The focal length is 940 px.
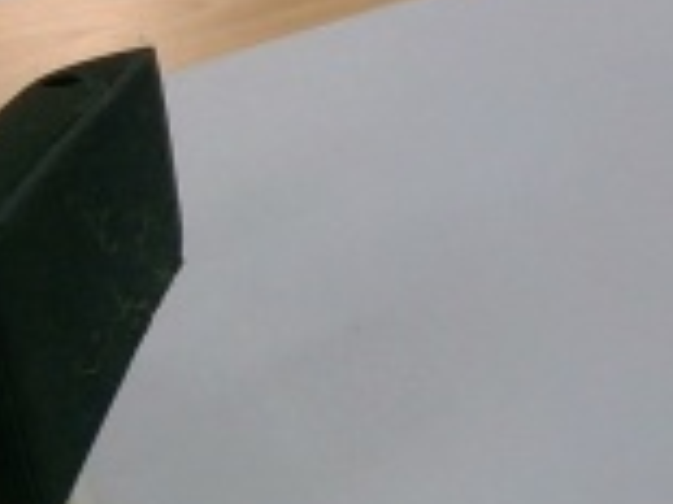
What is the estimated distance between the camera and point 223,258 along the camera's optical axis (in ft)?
1.02

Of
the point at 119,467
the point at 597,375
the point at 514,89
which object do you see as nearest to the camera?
the point at 119,467

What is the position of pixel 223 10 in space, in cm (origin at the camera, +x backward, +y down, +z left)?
(-43.1, -10.9, 5.0)

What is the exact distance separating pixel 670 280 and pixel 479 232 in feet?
0.23

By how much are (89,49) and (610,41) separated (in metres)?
0.22

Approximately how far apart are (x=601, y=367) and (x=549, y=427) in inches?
1.18

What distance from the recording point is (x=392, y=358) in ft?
0.95

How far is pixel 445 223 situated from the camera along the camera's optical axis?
326mm

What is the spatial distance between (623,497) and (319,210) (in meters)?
0.14

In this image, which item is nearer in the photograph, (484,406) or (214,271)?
(484,406)

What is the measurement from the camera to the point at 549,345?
297 millimetres

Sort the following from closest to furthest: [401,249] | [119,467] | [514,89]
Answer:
[119,467] → [401,249] → [514,89]

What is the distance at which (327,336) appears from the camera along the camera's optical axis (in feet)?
0.97

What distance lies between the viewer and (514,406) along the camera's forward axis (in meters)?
0.28

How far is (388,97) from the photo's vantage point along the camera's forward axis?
366 millimetres

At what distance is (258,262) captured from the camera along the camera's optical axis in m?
0.31

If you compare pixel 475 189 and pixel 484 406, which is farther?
pixel 475 189

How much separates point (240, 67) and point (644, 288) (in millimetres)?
176

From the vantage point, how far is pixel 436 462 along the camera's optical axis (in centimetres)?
27.0

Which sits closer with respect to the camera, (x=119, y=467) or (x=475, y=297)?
(x=119, y=467)

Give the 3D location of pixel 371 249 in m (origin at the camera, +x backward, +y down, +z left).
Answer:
(-0.317, -0.001, -0.013)

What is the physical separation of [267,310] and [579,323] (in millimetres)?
101

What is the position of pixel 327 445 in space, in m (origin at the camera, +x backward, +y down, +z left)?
(-0.272, 0.054, 0.001)
